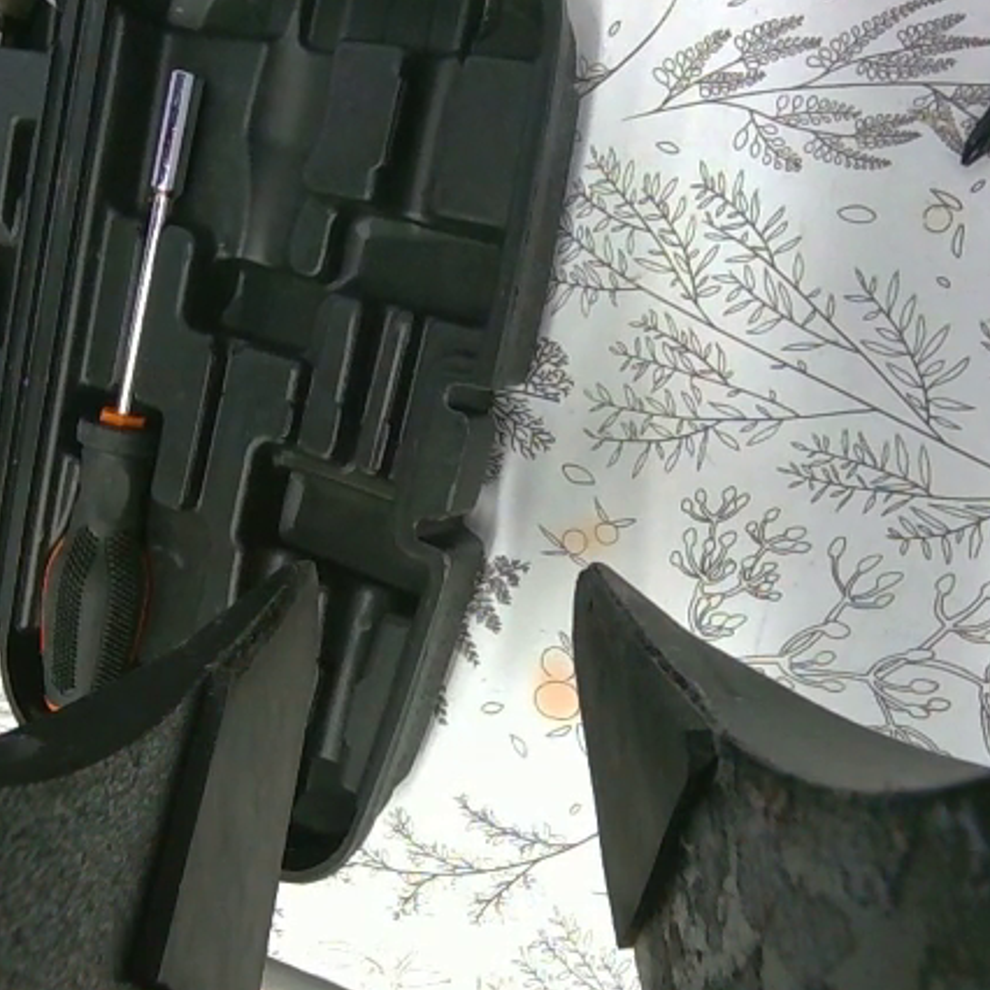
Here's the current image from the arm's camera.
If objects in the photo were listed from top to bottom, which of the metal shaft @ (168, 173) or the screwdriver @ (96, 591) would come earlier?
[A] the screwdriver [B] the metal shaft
B

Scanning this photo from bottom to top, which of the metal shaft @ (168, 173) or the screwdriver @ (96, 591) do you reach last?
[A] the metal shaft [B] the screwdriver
A

